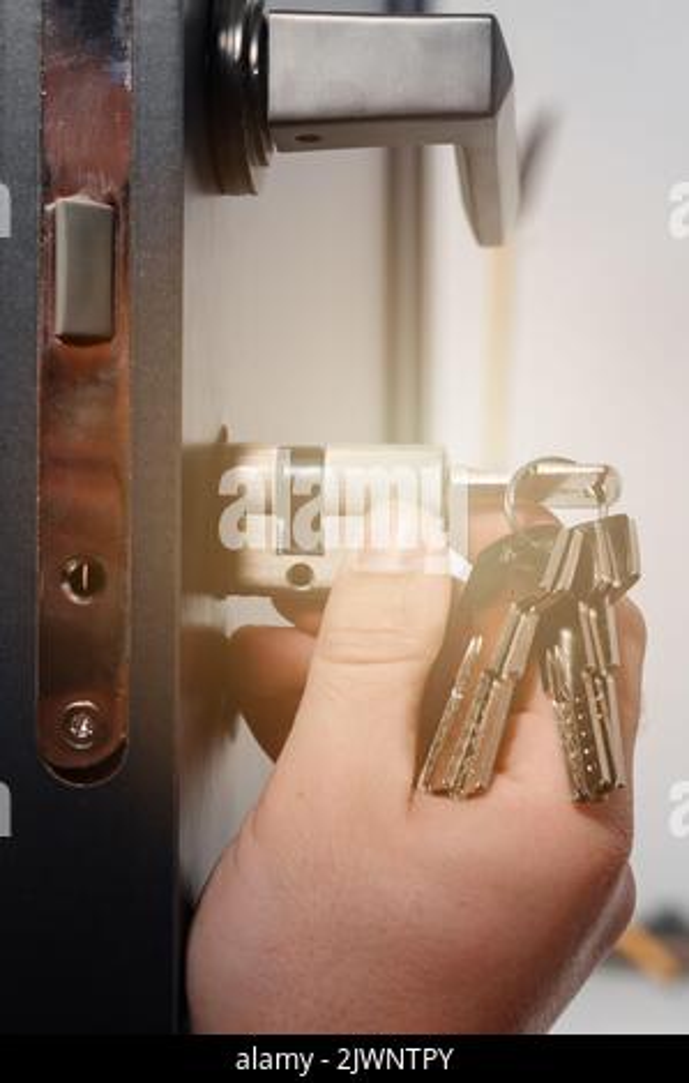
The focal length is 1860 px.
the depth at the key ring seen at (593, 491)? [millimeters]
364 mm.
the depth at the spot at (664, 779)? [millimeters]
411 mm.
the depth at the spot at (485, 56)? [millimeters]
344 mm.
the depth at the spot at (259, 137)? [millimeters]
351 mm.
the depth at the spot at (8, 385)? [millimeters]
329 mm.
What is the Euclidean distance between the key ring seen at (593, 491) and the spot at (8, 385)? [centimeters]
11.5 cm.
